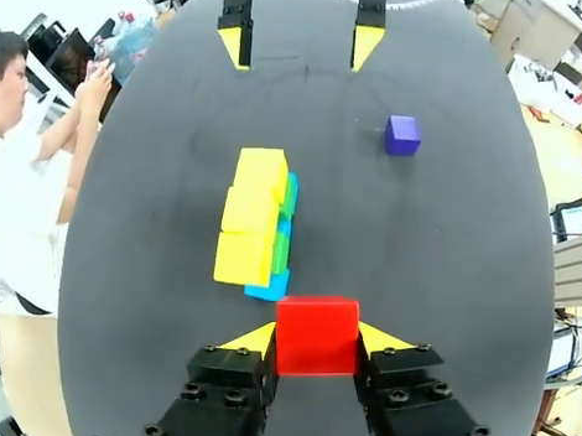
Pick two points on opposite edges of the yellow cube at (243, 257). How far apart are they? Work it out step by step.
Actual size ≈ 3.1 cm
Edges: (241, 284), (245, 235)
Size in the image = √((245 − 241)² + (284 − 235)²) = 49 px
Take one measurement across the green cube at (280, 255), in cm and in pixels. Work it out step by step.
Actual size ≈ 2.9 cm
Edges: (278, 272), (283, 233)
Size in the image = √((283 − 278)² + (272 − 233)²) = 39 px
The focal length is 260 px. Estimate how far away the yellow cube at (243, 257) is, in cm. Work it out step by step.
Distance from the camera = focal length × actual size ÷ size in the image = 260 × 3.1 ÷ 49 = 16.4 cm
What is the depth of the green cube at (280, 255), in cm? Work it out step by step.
Distance from the camera = focal length × actual size ÷ size in the image = 260 × 2.9 ÷ 39 = 19.3 cm
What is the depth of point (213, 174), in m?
0.27
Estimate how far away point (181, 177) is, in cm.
27.1
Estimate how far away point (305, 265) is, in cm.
24.1
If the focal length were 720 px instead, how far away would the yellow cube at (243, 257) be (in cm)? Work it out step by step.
Distance from the camera = focal length × actual size ÷ size in the image = 720 × 3.1 ÷ 49 = 45.6 cm
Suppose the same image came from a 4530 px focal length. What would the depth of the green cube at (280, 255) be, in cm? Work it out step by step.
Distance from the camera = focal length × actual size ÷ size in the image = 4530 × 2.9 ÷ 39 = 336.8 cm
